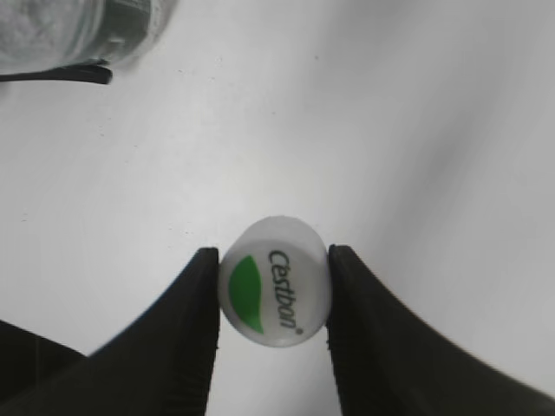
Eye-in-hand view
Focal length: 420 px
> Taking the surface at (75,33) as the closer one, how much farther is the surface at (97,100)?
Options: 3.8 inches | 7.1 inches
3.8 inches
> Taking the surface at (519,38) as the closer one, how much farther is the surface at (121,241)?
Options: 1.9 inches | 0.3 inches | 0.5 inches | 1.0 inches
1.9 inches
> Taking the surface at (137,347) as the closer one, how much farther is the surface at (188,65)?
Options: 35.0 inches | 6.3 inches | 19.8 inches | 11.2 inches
6.3 inches
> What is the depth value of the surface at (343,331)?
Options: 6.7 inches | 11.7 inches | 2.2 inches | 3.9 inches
3.9 inches
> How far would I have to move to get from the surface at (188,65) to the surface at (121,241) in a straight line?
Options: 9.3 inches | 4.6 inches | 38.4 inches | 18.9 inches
4.6 inches
